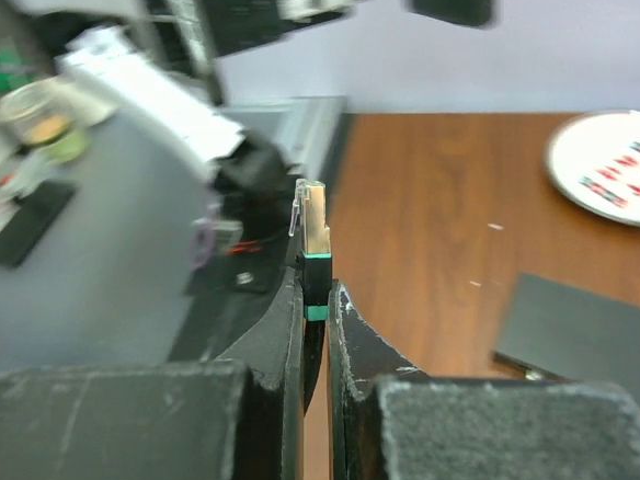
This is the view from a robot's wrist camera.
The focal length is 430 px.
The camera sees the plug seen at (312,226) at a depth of 5 in.
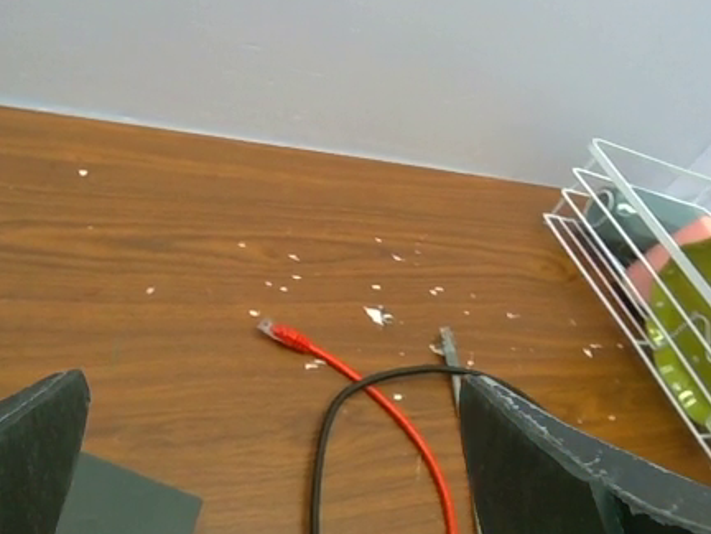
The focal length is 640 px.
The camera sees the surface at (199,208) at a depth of 22 in.
